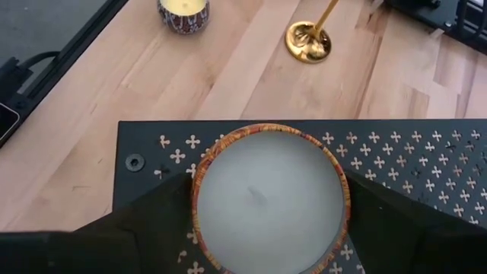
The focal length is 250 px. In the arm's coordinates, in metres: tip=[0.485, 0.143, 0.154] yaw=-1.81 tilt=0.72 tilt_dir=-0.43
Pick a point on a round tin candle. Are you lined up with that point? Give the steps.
Round tin candle: at (268, 193)
Going straight down, the gripper lands at: (265, 181)
Offset right in the image ≈ -0.002 m
Offset up in the image ≈ -0.008 m
Image right, in the arm's axes = (cos(yaw), sin(yaw)) = (cos(-1.81), sin(-1.81)) = (-0.237, -0.972)
Image up, in the arm's axes = (-sin(yaw), cos(yaw)) = (0.972, -0.237)
Move = offset right · image right + offset up · image up = -0.002 · (-0.237, -0.972) + (-0.008) · (0.972, -0.237) = (-0.007, 0.004) m
New position = tip + move = (0.485, 0.143) + (-0.007, 0.004) = (0.478, 0.147) m
Distance to move = √((-0.007)² + 0.004²) = 0.008 m
Lined up (within 0.02 m)? 0.008 < 0.02, so yes
